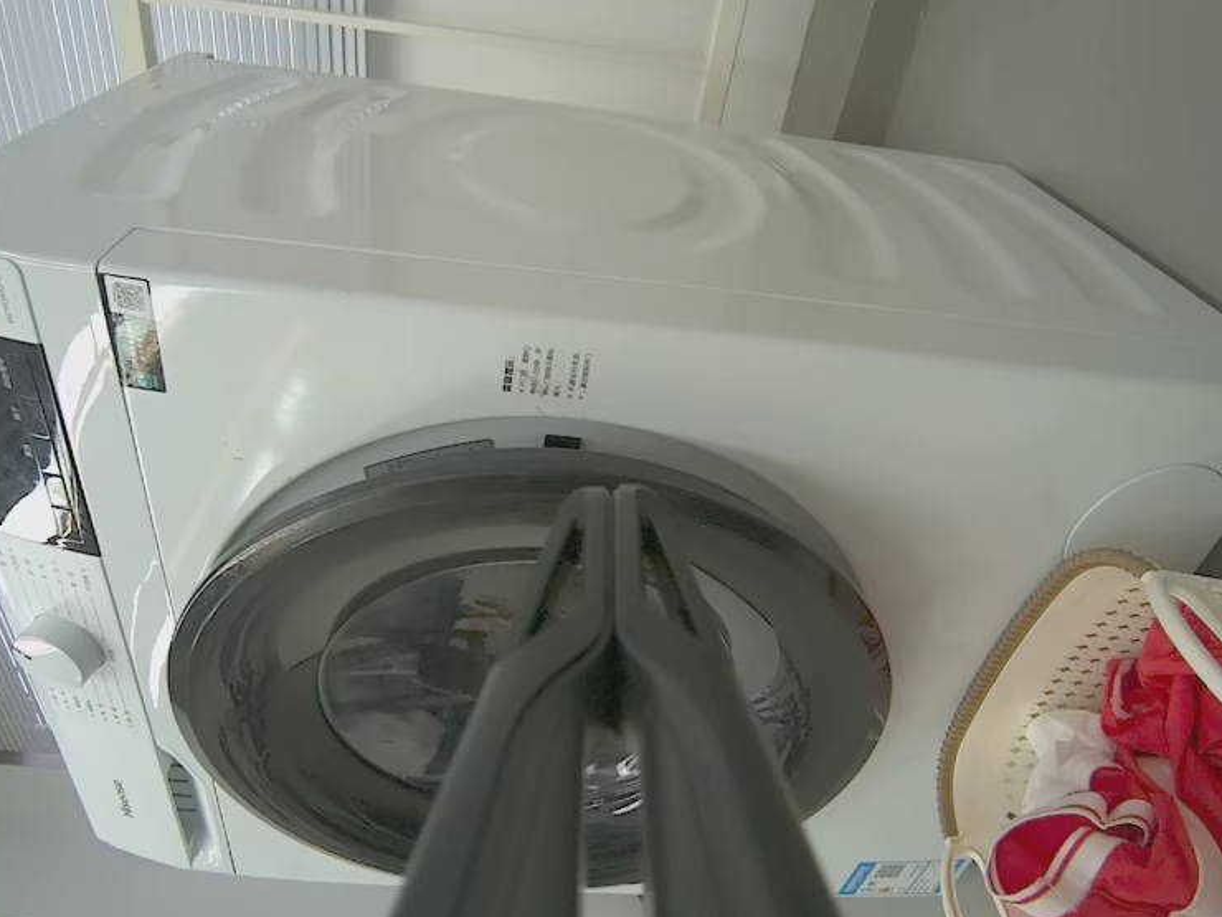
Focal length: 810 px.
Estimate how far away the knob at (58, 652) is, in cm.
56.0
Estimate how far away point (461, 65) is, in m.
1.242
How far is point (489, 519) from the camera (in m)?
0.437
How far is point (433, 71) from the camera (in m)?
1.239
